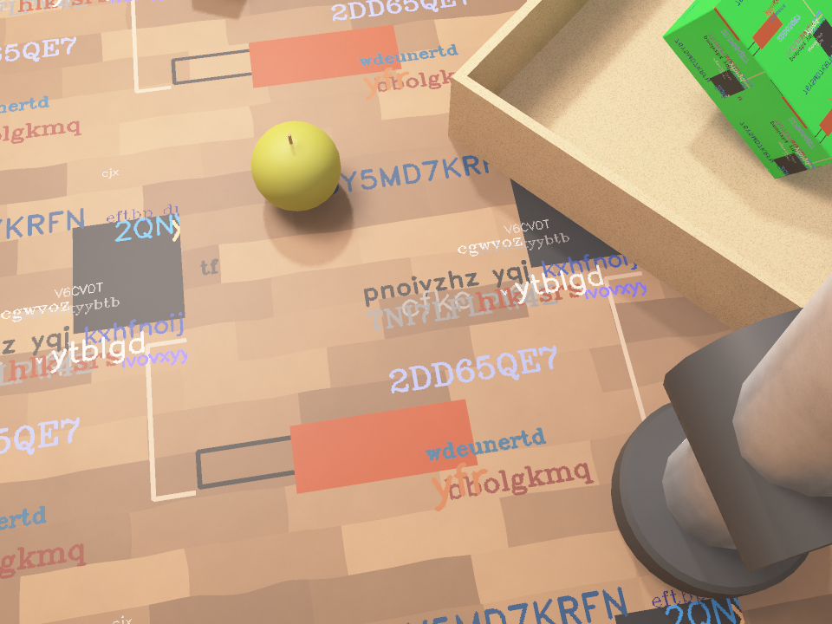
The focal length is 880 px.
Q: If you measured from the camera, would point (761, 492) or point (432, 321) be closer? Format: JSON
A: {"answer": "point (761, 492)"}
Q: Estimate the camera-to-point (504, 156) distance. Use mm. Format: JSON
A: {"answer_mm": 690}
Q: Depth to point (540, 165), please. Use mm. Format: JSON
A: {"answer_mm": 665}
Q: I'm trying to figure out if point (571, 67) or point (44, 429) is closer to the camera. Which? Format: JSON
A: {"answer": "point (44, 429)"}
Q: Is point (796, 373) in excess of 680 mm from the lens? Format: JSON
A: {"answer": false}
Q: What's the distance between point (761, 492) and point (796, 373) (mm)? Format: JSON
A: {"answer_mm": 109}
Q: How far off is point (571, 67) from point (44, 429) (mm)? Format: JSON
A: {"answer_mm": 509}
